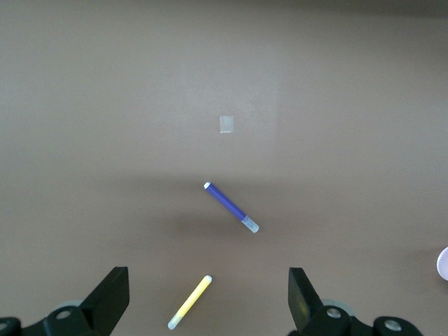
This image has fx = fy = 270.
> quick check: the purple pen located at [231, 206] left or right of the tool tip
right
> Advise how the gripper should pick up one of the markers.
Align the jaws across the marker's narrow width and close gently around its middle.
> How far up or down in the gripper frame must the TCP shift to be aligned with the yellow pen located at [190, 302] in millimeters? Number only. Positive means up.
-226
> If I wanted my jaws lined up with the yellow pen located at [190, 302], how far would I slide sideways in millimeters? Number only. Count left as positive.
+61
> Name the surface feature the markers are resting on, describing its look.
A plain, flat greyish-beige surface
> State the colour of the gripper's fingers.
Black
